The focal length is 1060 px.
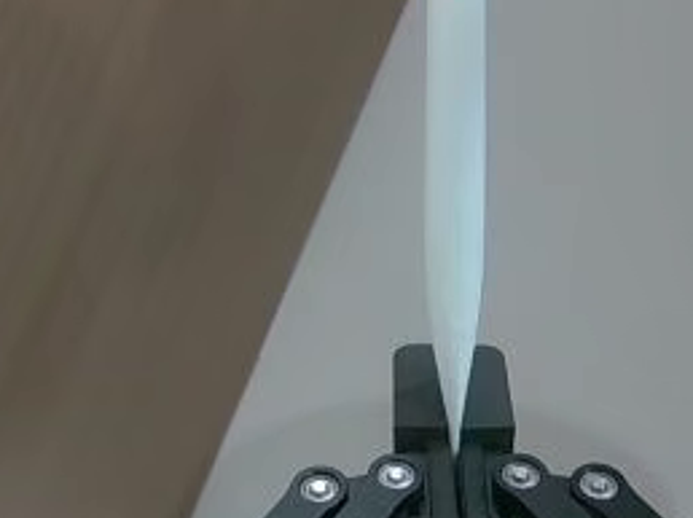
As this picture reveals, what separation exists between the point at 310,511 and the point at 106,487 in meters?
0.583

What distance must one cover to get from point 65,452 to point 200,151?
0.196 meters

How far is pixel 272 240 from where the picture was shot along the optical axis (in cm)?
77.3

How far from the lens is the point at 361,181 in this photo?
80.5cm

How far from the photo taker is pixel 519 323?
752 mm

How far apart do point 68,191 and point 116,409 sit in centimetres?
18.5

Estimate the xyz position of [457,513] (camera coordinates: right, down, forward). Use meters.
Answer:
(0.017, 0.038, 0.163)

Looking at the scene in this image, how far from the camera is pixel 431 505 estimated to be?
163mm

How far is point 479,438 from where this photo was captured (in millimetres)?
168

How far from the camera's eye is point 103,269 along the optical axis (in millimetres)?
607

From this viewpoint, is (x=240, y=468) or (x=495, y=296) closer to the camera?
(x=495, y=296)

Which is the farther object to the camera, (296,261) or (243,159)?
(296,261)

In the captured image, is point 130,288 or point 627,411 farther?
point 627,411

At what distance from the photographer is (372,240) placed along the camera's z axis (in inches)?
31.45

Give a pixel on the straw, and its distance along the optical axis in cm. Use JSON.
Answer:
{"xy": [457, 116], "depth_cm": 15.2}

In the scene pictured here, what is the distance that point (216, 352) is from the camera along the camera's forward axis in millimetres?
772

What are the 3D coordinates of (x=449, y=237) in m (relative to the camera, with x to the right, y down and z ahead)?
(0.016, -0.003, 0.158)

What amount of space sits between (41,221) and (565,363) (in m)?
0.373
